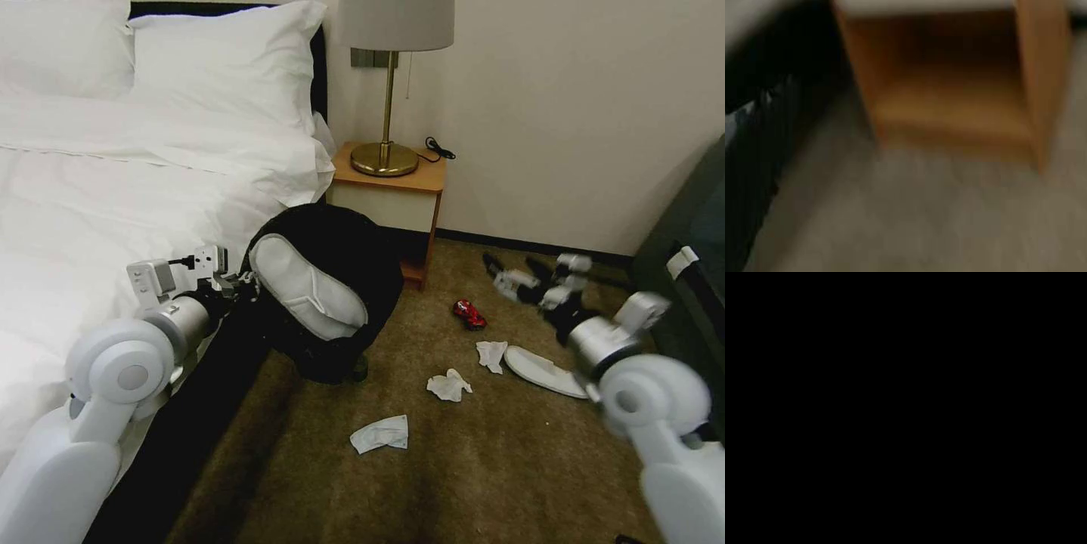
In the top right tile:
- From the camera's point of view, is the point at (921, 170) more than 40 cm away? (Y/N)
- Y
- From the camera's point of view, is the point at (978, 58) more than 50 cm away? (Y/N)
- Y
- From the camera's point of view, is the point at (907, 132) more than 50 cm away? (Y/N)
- Y
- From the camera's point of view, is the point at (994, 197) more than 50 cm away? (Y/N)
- Y
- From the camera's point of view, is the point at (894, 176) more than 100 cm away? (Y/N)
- N
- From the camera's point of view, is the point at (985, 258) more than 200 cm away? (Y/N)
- N
